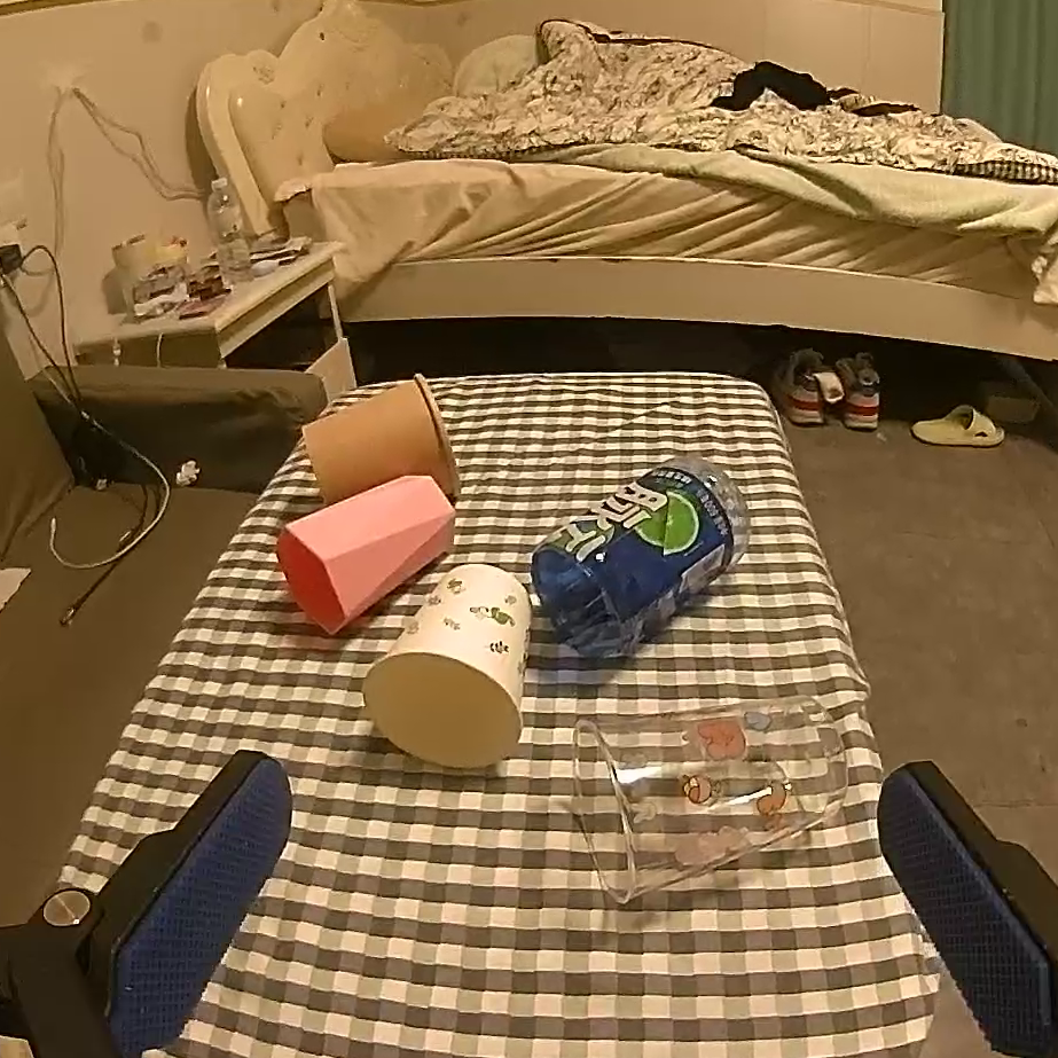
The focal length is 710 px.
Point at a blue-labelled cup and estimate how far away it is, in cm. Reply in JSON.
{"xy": [641, 553], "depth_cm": 34.1}
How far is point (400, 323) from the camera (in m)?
1.700
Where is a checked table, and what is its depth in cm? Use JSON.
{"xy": [475, 980], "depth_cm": 23.5}
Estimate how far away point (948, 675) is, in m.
0.984
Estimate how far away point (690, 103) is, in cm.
152.6
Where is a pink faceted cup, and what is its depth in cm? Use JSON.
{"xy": [366, 553], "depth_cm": 36.9}
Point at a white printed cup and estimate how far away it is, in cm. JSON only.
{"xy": [454, 667], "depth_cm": 28.2}
